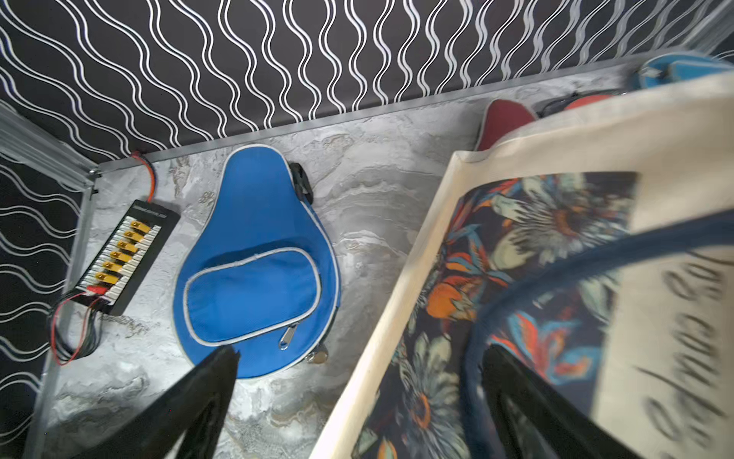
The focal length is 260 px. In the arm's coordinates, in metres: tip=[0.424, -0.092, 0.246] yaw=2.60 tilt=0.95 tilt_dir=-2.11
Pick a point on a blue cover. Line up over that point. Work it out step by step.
Blue cover: at (254, 257)
Going straight down, the gripper lands at: (364, 362)
Error right in the picture ≈ -0.130 m
Error up in the picture ≈ 0.103 m
Picture right, in the arm's axes = (cos(yaw), sin(yaw)) = (cos(2.60), sin(2.60)) = (-0.857, 0.516)
Picture up, in the arm's axes = (-sin(yaw), cos(yaw)) = (-0.516, -0.857)
Move = error right × picture right + error up × picture up = -0.130 × (-0.857, 0.516) + 0.103 × (-0.516, -0.857) = (0.058, -0.155) m
Goal = tip + move = (0.424, -0.092) + (0.058, -0.155) = (0.482, -0.247) m
Length of the move = √(0.058² + (-0.155)²) = 0.165 m
Lined up before the move (within 0.02 m)? 0.165 ≥ 0.02, so no
